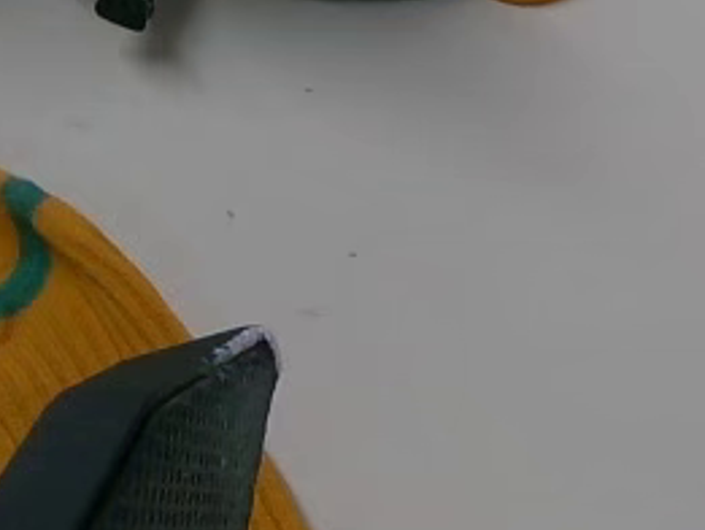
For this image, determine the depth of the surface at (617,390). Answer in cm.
Approx. 19.9 cm
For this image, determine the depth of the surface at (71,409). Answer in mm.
Approx. 80 mm
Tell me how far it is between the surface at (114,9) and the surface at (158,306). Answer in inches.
Approx. 3.4 in
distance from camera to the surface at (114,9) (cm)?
Approx. 25.6 cm
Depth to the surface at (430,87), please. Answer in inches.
Approx. 10.2 in
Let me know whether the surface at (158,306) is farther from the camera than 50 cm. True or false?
False
